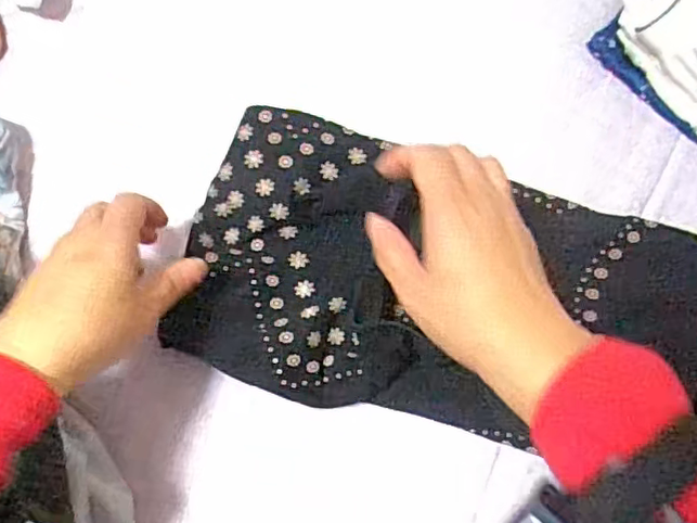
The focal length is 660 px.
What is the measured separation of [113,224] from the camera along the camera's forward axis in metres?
0.364

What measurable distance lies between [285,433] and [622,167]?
1.017 feet

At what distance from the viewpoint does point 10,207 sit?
45.9 cm

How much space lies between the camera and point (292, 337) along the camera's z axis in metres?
0.413

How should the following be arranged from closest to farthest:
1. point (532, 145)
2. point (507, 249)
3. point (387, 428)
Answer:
point (507, 249) → point (387, 428) → point (532, 145)

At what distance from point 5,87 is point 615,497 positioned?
502 millimetres

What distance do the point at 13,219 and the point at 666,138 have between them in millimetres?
468

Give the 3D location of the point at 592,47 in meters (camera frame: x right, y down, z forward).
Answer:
(0.178, -0.156, 0.481)

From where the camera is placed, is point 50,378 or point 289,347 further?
point 289,347

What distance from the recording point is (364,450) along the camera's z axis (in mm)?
457

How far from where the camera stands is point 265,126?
43.5cm

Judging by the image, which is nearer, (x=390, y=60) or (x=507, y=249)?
(x=507, y=249)

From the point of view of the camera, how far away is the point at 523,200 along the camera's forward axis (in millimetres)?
457

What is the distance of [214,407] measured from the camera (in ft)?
1.439

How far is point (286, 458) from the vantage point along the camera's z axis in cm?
45.1

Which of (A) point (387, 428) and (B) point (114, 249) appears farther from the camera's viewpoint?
(A) point (387, 428)

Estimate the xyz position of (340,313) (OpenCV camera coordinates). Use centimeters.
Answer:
(-0.5, 3.3, 43.1)

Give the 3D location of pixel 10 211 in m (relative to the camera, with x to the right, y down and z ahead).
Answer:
(-0.231, -0.034, 0.458)

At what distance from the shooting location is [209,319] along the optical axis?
0.422 m

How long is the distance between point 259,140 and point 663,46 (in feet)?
0.931

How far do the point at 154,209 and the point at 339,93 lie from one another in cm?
21.3

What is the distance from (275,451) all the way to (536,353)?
0.227 meters

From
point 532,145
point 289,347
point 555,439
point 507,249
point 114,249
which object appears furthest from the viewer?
point 532,145
